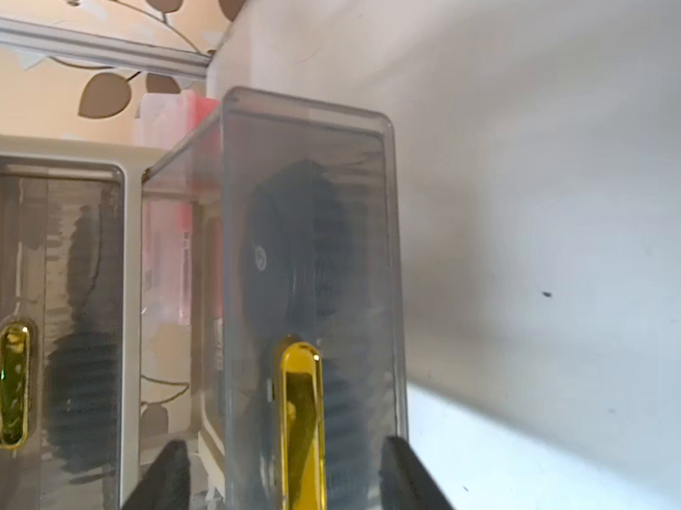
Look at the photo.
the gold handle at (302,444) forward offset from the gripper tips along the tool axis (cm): 1.8
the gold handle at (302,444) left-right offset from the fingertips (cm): right by 0.6
